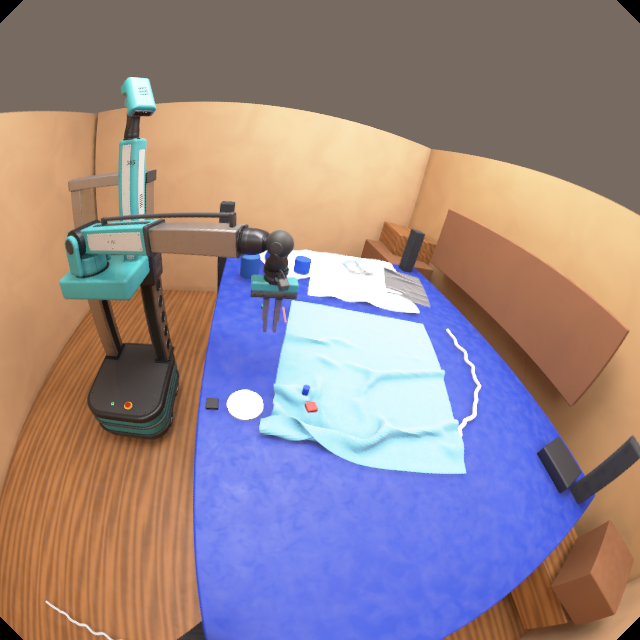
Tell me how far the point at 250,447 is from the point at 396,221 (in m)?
2.482

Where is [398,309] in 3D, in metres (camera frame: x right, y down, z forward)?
(0.396, -0.053, 1.285)

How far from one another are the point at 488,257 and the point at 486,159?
0.858 m

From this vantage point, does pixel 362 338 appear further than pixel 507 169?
No

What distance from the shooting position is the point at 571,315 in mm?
815

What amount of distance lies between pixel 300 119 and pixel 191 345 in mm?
2023

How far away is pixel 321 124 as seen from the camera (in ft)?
5.834

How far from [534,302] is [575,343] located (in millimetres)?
317

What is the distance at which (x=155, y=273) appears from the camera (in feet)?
3.329

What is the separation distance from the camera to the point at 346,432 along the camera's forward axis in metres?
0.664

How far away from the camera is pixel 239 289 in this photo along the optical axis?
1158 millimetres

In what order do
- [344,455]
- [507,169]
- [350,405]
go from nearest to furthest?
1. [344,455]
2. [350,405]
3. [507,169]

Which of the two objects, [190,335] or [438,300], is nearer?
[438,300]

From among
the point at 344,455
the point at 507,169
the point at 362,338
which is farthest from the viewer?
the point at 507,169

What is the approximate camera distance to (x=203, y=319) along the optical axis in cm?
212.5

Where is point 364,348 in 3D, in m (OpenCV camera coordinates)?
(0.168, 0.108, 0.981)

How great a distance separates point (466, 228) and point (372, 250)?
2.990ft

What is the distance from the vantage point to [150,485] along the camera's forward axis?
0.957 meters

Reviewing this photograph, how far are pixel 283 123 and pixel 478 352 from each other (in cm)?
215.1

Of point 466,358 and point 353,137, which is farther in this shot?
point 353,137

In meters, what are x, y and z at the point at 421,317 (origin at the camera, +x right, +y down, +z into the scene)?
(0.522, -0.013, 1.284)

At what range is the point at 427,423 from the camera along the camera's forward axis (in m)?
0.730

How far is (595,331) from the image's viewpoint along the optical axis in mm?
686
